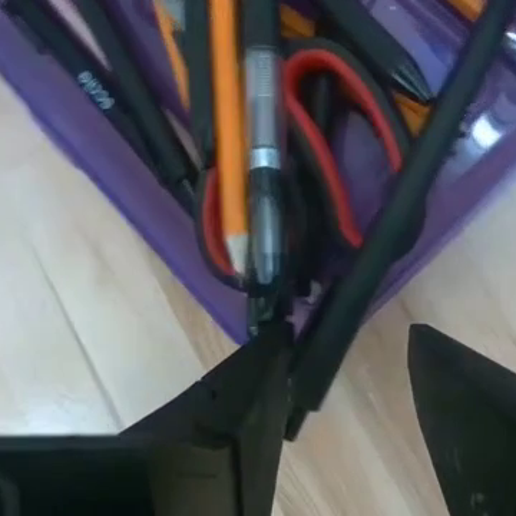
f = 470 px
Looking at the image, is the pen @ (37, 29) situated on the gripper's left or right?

left

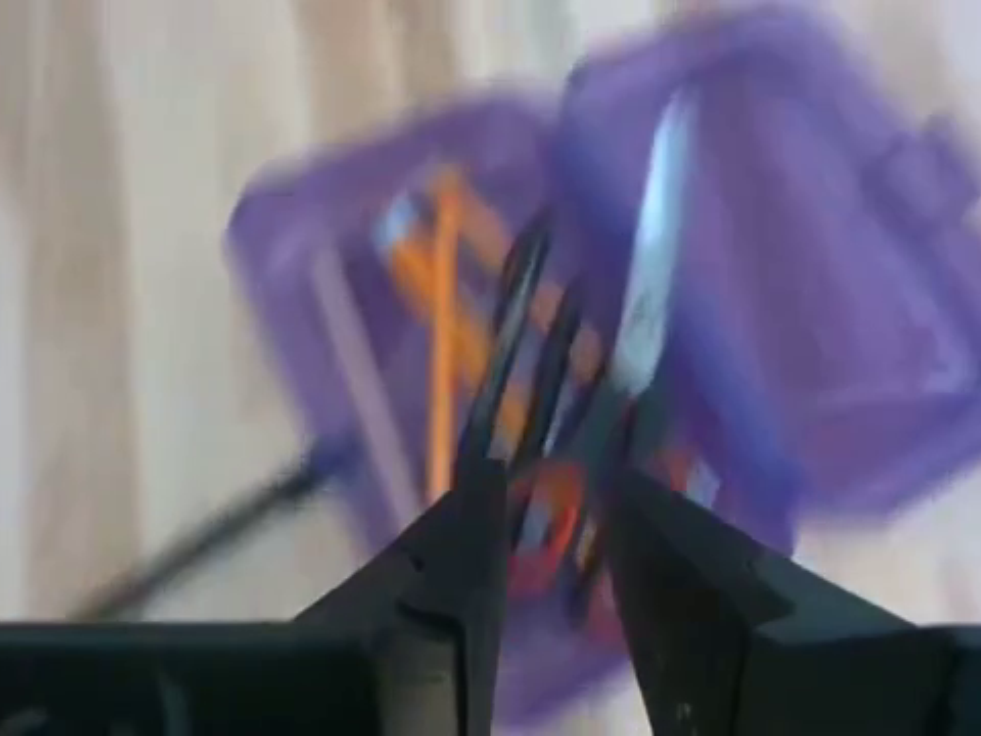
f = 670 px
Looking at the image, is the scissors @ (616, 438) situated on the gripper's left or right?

right

